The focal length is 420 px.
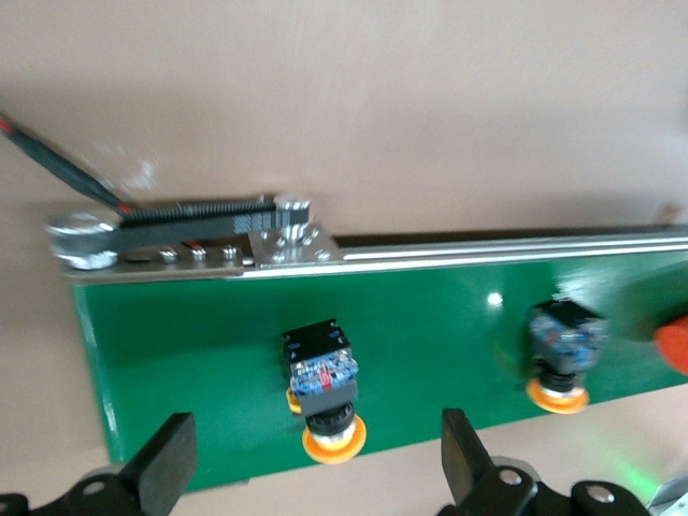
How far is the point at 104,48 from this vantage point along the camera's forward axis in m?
0.209

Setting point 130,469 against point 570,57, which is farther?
point 570,57

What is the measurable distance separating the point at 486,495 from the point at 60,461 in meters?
0.331

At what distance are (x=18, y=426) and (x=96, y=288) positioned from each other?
170 millimetres

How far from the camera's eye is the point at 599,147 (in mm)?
334

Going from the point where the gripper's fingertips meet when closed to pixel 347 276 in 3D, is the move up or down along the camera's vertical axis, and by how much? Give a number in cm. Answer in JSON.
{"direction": "up", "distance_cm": 5.4}

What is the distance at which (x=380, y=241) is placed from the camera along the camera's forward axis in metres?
0.308

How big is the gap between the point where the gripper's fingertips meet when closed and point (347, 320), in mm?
84

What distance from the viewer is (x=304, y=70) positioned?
242 mm

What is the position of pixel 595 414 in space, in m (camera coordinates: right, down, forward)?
(0.308, 0.189, 0.514)

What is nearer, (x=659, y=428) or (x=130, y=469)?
(x=130, y=469)

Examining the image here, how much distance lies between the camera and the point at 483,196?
0.319m

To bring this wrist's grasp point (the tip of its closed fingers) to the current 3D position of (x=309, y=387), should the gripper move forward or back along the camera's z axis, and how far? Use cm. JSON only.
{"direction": "forward", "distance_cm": 4.8}

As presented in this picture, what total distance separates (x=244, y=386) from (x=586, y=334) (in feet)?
0.718

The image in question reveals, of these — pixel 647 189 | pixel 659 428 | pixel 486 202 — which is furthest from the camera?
pixel 659 428

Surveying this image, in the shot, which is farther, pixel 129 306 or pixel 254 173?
pixel 254 173

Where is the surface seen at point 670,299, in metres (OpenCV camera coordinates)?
(0.263, 0.030, 0.336)

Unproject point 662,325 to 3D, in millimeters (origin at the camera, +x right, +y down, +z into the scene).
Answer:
(265, 53, 347)

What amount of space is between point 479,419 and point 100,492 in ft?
0.916

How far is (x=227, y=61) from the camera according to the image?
0.228 meters

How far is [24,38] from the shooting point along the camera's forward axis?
7.79 inches

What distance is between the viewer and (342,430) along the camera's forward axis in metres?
0.230

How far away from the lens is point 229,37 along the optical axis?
223 millimetres

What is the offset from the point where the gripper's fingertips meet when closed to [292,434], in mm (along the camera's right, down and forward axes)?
(-24, 48, 101)

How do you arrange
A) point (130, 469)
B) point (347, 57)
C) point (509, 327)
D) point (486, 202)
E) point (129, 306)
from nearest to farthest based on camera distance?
point (130, 469)
point (129, 306)
point (347, 57)
point (509, 327)
point (486, 202)

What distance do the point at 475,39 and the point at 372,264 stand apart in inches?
6.40

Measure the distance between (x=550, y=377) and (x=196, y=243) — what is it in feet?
0.840
